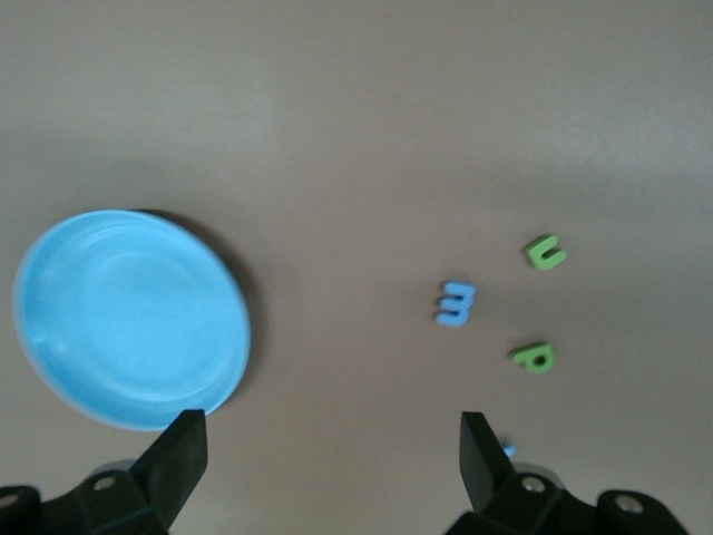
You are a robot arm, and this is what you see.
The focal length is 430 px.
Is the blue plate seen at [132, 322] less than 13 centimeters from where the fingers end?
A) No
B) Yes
A
